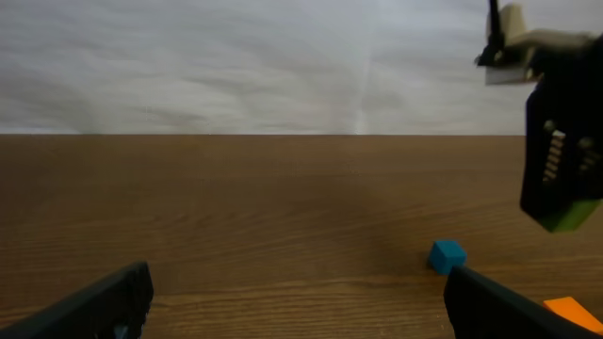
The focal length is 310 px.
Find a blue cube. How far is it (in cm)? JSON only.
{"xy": [447, 254], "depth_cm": 33.0}
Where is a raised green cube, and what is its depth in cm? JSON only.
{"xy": [568, 218], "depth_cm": 20.1}
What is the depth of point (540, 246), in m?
0.39
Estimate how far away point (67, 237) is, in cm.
34.5
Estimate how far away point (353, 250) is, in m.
0.36
